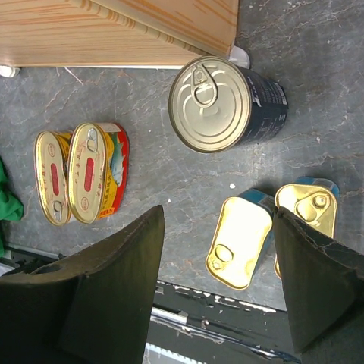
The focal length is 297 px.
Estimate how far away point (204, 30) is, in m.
0.253
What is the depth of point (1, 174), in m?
0.558
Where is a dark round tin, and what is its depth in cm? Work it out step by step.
Pixel: (221, 106)
Endpoints: (215, 56), (237, 144)
Span in pixels = sqrt((237 - 215)^2 + (144 - 56)^2) = 91 px
Real span ≈ 6.7 cm
Distance = focal length * real span / span in pixels = 297 * 6.7 / 91 = 21.9 cm
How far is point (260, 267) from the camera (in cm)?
35.7
